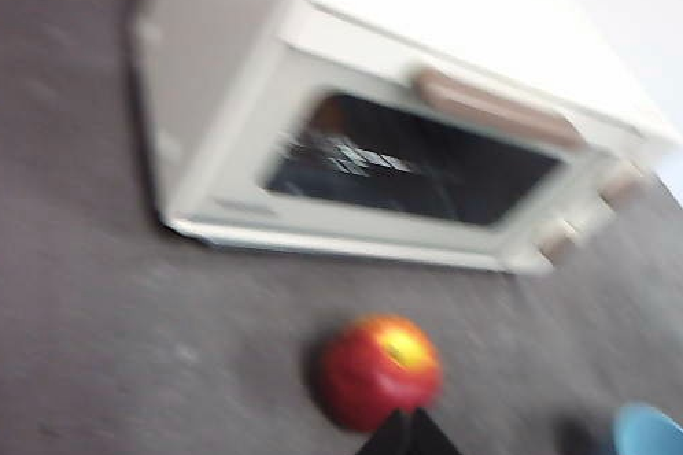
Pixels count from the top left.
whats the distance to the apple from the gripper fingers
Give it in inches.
9.8 inches.
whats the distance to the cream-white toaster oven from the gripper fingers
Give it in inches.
10.8 inches.
